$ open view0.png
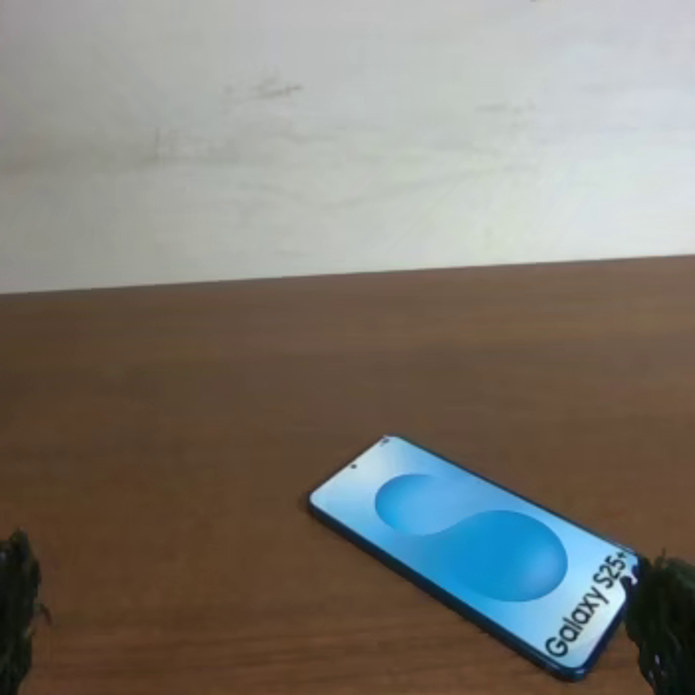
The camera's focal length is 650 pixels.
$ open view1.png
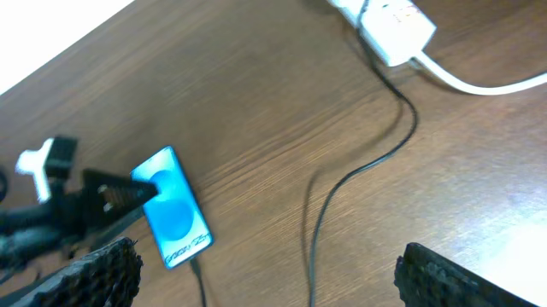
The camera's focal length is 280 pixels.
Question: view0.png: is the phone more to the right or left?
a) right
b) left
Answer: a)

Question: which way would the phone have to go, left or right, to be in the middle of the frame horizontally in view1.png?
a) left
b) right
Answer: b)

